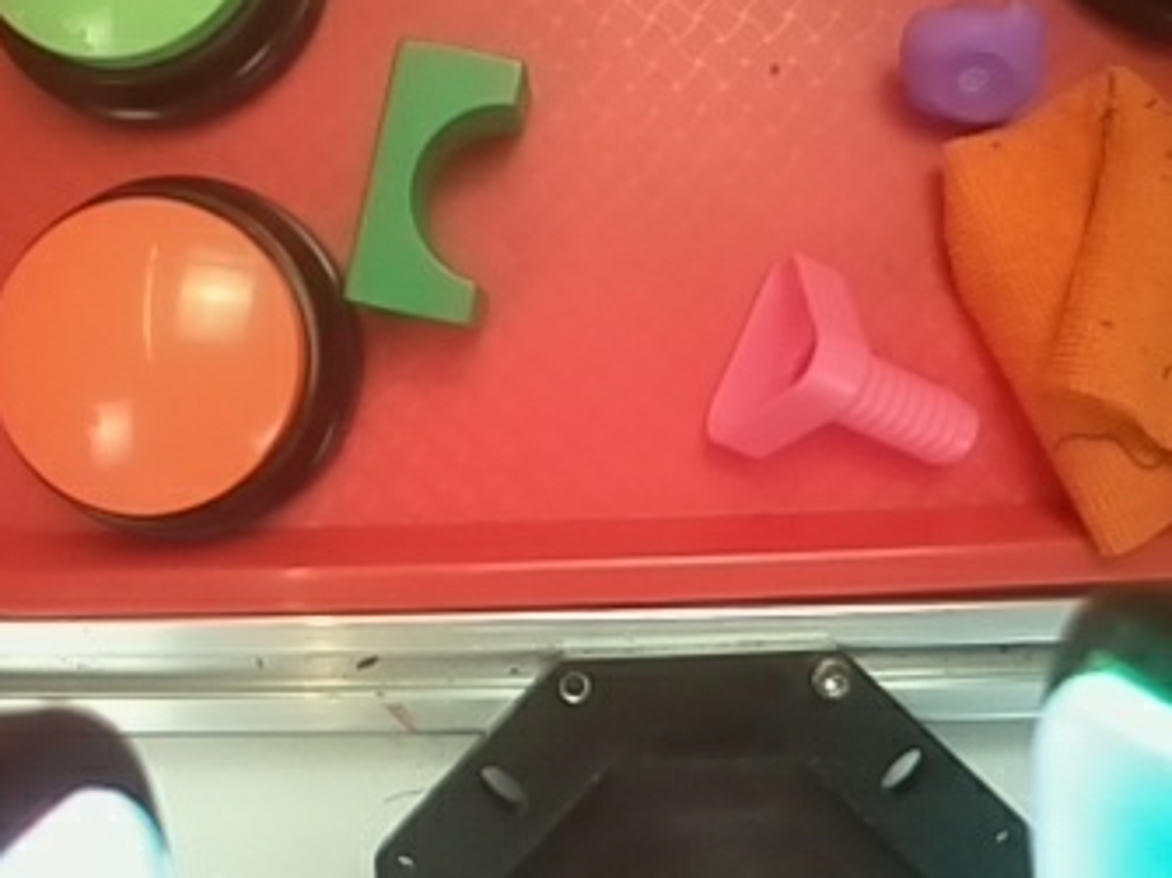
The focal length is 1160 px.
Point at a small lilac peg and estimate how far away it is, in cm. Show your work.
Position in the image: (974, 54)
Endpoints: (900, 64), (1044, 64)
Size in the image = 1044 - 900 = 144 px
Actual size ~ 3.2 cm
Distance = focal length * actual size / size in the image = 1160 * 3.2 / 144 = 25.8 cm
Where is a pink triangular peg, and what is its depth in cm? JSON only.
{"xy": [827, 376], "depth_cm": 24.3}
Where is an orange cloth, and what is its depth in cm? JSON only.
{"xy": [1156, 302], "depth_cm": 25.4}
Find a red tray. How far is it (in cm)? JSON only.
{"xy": [603, 505], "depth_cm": 28.4}
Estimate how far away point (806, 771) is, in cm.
25.8
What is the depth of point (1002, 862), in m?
0.260
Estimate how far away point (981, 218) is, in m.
0.269
